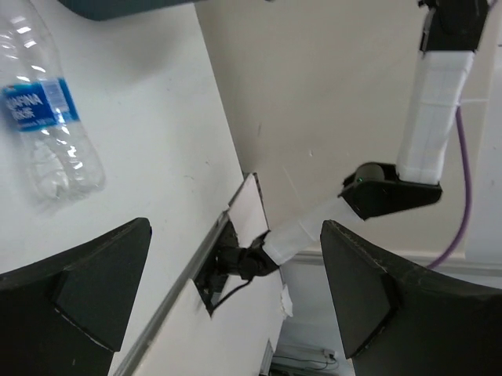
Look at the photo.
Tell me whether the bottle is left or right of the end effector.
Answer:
Left.
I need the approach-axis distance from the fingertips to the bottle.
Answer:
Roughly 16.1 cm.
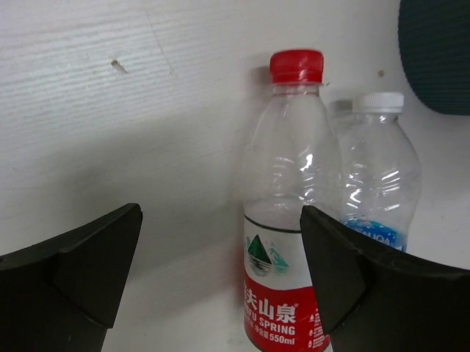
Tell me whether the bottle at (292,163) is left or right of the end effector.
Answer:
Right.
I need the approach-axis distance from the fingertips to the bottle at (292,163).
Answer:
Roughly 3.6 cm.
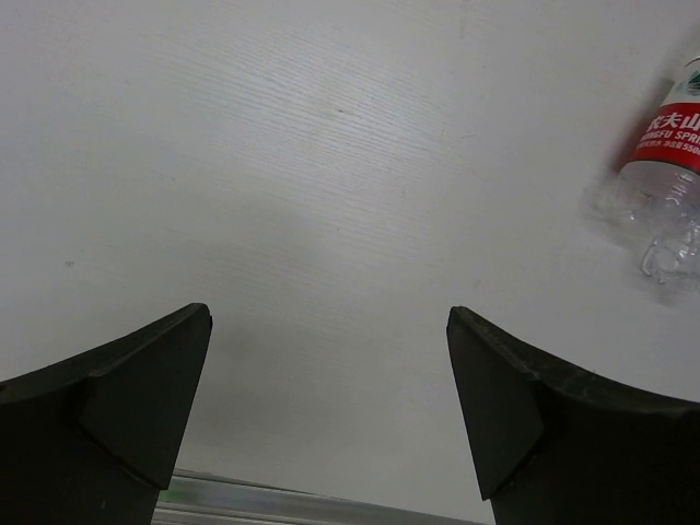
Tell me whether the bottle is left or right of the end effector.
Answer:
Right.
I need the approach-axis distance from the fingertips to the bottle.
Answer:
Roughly 16.6 cm.
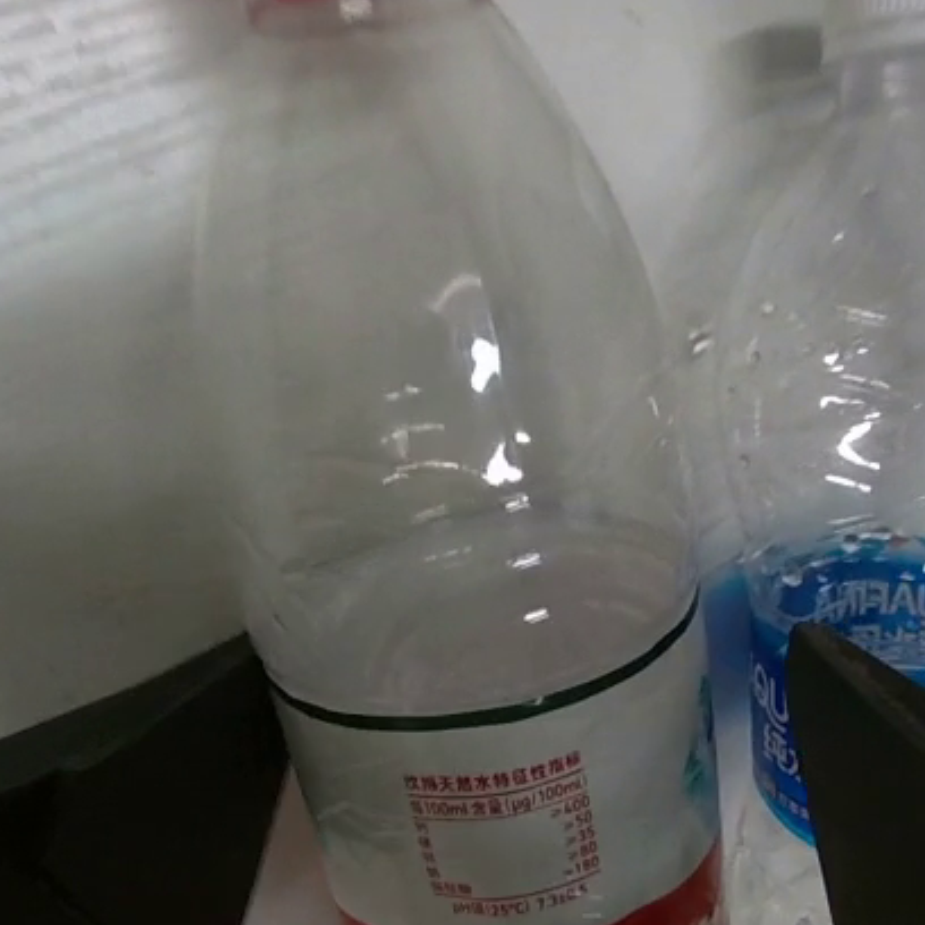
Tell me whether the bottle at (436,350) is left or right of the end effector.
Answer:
Left.
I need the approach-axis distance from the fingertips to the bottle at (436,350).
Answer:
Roughly 2.6 cm.
